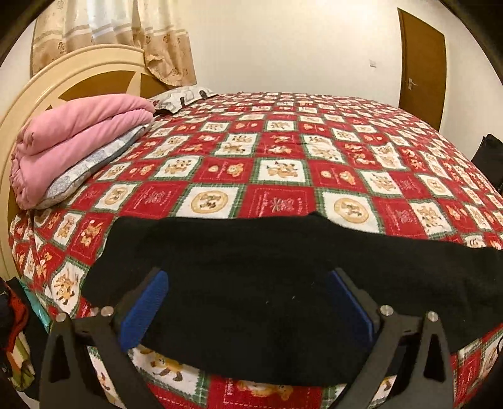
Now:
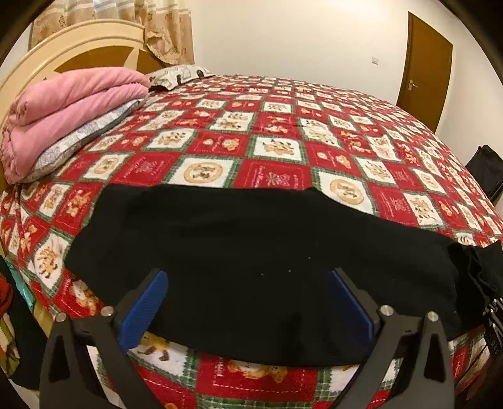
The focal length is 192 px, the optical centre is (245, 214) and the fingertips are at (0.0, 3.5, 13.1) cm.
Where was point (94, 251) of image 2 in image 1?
[109, 281]
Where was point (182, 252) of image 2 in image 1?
[192, 282]
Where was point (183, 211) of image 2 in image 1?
[191, 243]
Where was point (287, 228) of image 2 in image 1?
[290, 255]
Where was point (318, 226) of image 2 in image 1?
[321, 251]
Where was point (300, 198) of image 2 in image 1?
[302, 224]
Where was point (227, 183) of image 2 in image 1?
[232, 212]
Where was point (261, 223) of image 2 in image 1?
[265, 252]
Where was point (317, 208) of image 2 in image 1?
[320, 232]
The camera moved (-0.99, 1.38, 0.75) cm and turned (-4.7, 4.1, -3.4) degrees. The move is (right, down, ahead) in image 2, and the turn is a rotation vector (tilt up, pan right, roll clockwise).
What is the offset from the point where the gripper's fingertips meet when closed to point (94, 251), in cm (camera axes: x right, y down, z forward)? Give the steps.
In image 1: (109, 281)
Lens distortion: too large to triangulate
Depth by eye ≈ 15.0 cm
Right of the camera ≈ -15.6 cm
Down from the camera ≈ 3.9 cm
Offset = (right, down, depth) − fingertips = (-15.6, 3.9, 15.0) − (0.0, 3.5, 13.1) = (-15.6, 0.4, 1.9) cm
Between the fingers? no
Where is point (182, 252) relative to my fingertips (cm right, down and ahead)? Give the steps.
In image 1: (192, 282)
Lens distortion: too large to triangulate
Depth by eye ≈ 15.9 cm
Right of the camera ≈ -5.5 cm
Down from the camera ≈ 3.3 cm
Offset = (right, down, depth) − fingertips = (-5.5, 3.3, 15.9) − (0.0, 3.5, 13.1) = (-5.5, -0.2, 2.8) cm
Between the fingers? no
